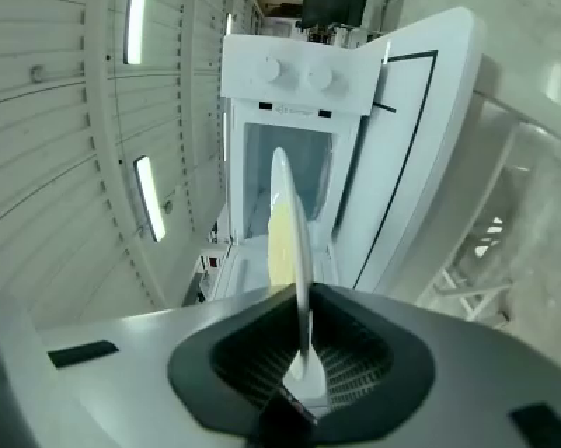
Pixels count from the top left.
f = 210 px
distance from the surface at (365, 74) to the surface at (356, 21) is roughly 2.1 metres
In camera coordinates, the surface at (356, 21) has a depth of 1.4 metres.
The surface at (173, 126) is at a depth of 3.2 metres.
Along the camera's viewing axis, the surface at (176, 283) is 3.8 metres out.
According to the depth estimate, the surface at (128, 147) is 2.3 metres from the camera.
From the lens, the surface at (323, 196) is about 0.5 metres away.
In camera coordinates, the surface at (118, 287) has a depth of 2.5 metres.
